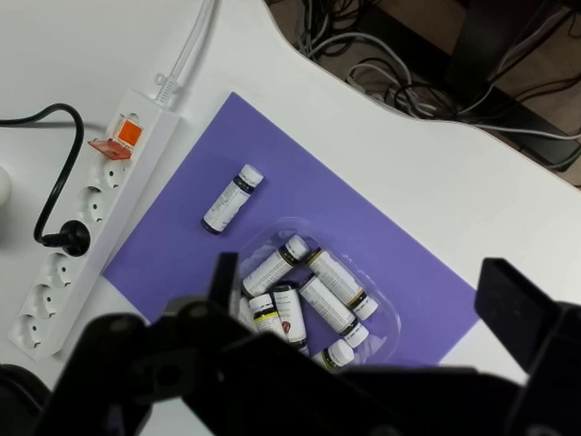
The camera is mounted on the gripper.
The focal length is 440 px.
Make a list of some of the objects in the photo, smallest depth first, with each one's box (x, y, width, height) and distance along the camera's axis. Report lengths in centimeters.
small white vial: [307, 248, 71, 72], 41.4 cm
small white vial: [299, 275, 70, 73], 41.9 cm
purple mat: [104, 94, 374, 271], 42.0 cm
small white vial: [241, 235, 68, 64], 42.8 cm
small white vial: [272, 283, 37, 72], 42.9 cm
clear plastic container: [240, 217, 161, 148], 42.9 cm
small white vial: [201, 164, 63, 71], 43.9 cm
black power plug: [42, 220, 49, 37], 46.1 cm
white power strip: [8, 90, 172, 270], 47.7 cm

